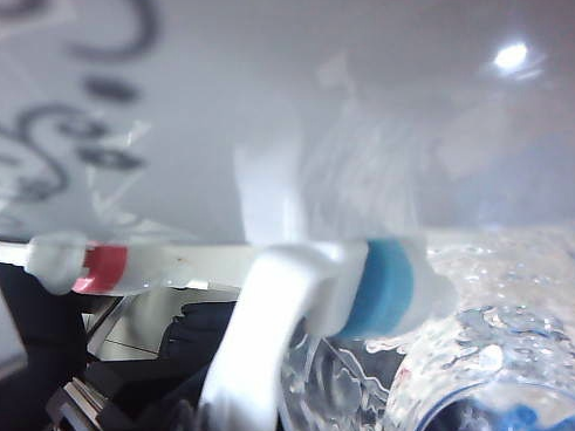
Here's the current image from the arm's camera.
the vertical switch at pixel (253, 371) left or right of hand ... right
